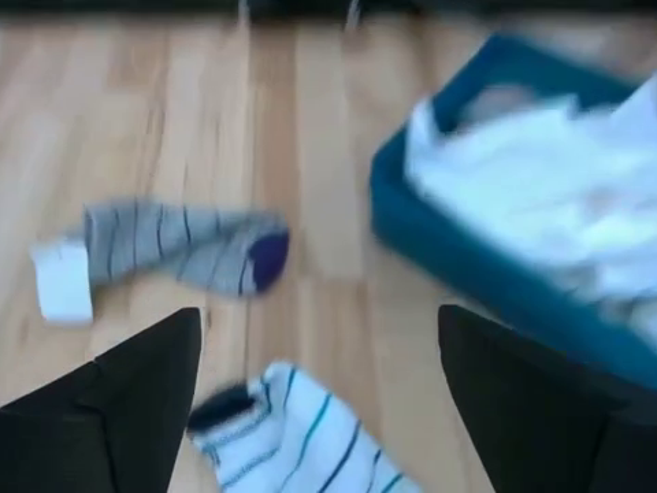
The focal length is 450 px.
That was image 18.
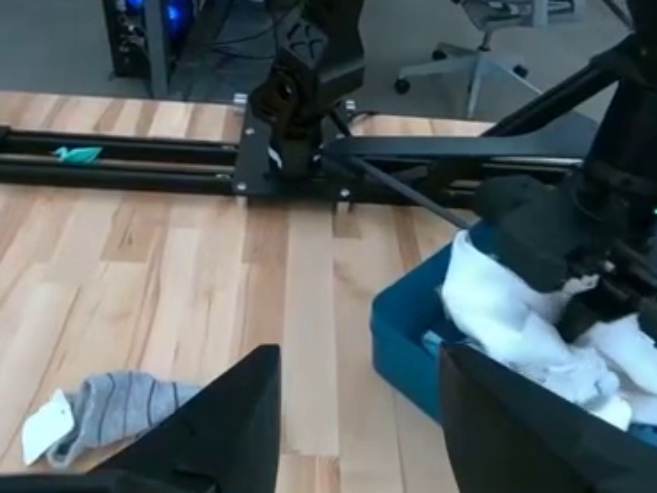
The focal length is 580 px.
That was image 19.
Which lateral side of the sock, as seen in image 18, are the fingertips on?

Right

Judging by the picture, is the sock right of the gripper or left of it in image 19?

Right

